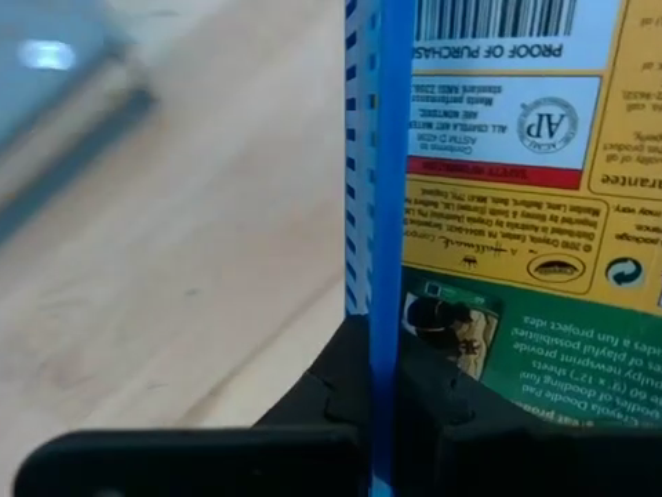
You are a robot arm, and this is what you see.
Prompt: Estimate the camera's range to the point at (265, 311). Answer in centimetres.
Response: 32.4 cm.

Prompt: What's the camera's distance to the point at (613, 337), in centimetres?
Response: 12.0 cm.

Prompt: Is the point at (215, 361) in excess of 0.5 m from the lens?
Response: No.

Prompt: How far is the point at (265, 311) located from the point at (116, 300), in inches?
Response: 4.0 in.

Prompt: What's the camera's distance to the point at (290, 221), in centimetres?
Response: 32.0 cm.

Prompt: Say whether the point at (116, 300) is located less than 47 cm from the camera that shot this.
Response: Yes.

